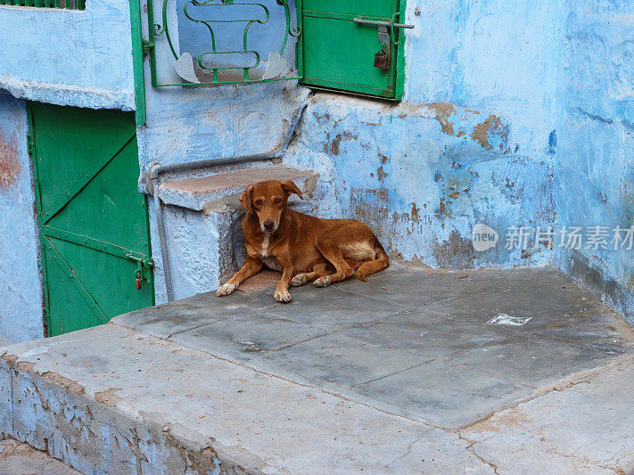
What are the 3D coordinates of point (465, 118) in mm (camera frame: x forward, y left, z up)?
(5998, -1097, 874)

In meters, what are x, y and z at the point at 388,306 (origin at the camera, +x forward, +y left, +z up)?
(5.56, -0.49, -0.47)

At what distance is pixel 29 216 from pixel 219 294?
327 centimetres

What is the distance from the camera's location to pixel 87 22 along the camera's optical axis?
671cm

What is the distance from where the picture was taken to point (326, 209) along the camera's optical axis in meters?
7.07

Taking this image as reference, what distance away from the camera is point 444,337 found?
193 inches

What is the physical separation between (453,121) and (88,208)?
3535 mm

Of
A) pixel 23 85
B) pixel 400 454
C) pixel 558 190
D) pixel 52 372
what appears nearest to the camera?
pixel 400 454

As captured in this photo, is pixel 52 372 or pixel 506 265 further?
pixel 506 265

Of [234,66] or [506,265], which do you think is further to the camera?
[234,66]

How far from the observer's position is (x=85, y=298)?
789cm

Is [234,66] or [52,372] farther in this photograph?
[234,66]

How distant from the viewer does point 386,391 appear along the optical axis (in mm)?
4139

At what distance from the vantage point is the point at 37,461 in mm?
4656

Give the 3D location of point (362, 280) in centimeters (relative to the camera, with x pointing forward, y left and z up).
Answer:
(617, -34, -32)

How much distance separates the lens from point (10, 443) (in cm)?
489

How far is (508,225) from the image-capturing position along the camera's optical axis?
6011mm

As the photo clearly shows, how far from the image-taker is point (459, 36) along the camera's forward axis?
19.4 ft

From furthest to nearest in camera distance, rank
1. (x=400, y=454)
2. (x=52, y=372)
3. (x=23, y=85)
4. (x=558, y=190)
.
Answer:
(x=23, y=85)
(x=558, y=190)
(x=52, y=372)
(x=400, y=454)

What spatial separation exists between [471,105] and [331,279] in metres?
1.64

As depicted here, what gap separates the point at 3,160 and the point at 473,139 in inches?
195

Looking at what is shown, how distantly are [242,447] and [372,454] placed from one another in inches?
22.9

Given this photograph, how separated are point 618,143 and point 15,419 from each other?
406 cm
